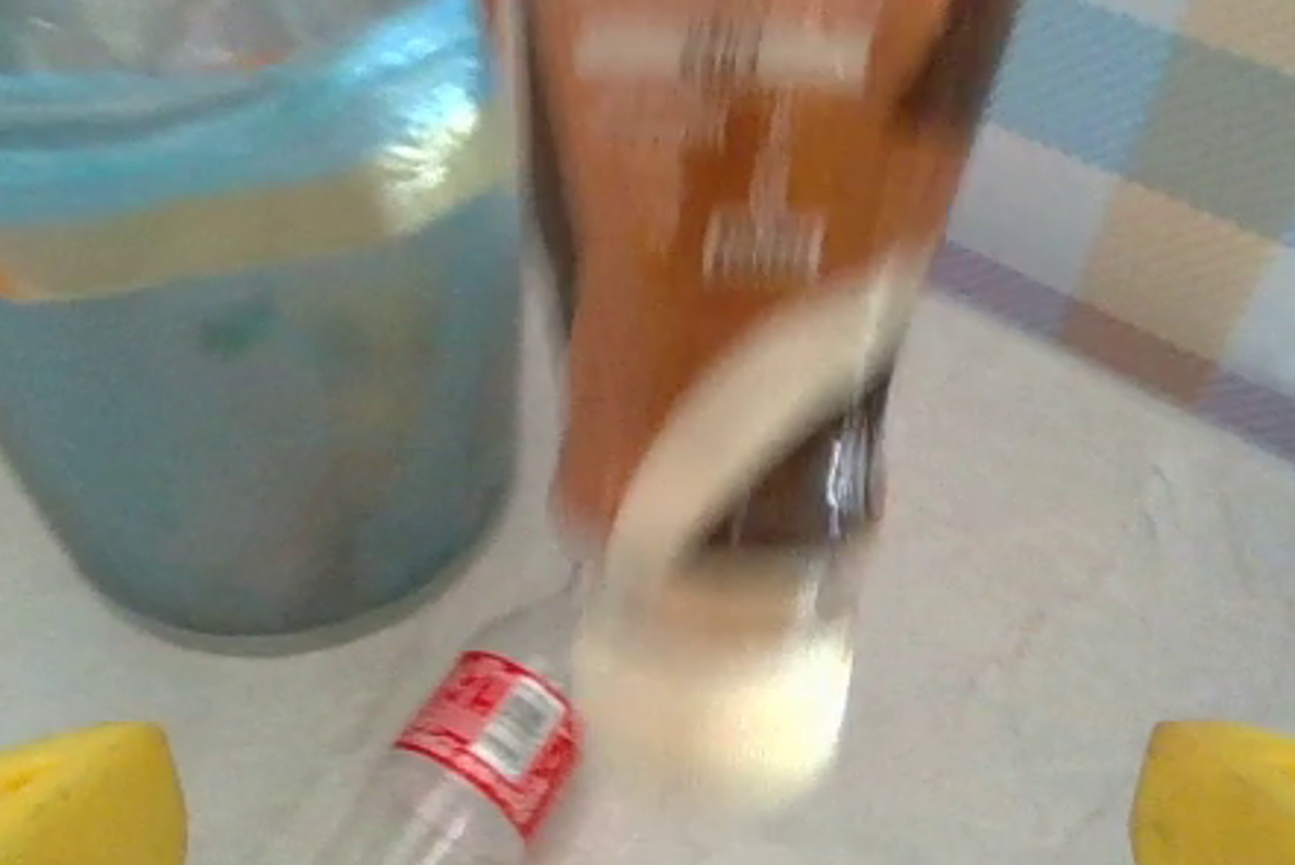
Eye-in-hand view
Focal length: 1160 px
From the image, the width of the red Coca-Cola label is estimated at 2.2 inches.
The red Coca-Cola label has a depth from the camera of 15.8 inches.
